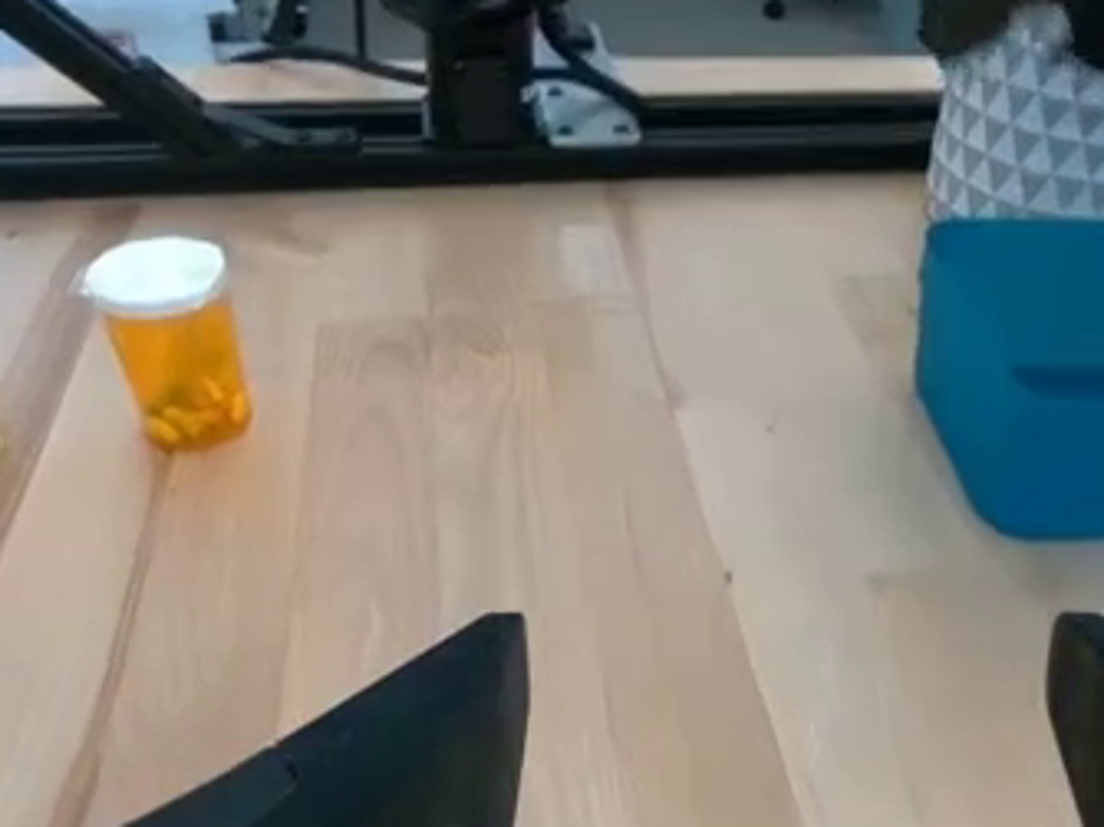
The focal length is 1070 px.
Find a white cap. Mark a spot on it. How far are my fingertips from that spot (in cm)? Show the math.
Where the fingertips would meet: pixel (785, 652), depth ≈ 10.9 cm
White cap: pixel (156, 278), depth ≈ 35.8 cm
Ahead = object depth − fingertip depth = 35.8 − 10.9 = 24.9 cm
Right of the fingertips ≈ -18.8 cm
Down from the fingertips ≈ -8.3 cm
Total distance = √(ahead² + right² + down²) = √(24.9² + (-18.8)² + (-8.3)²) = 32.3 cm
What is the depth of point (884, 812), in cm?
29.3
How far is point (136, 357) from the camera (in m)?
0.367
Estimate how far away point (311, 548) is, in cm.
35.8
